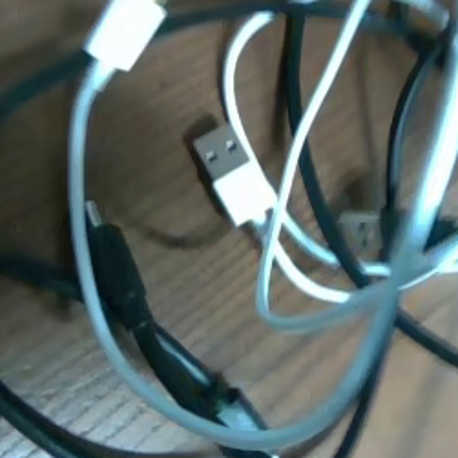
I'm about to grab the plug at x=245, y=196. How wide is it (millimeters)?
14 millimeters.
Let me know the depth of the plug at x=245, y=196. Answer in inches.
6.5 inches.
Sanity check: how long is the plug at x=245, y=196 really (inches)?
1.1 inches.
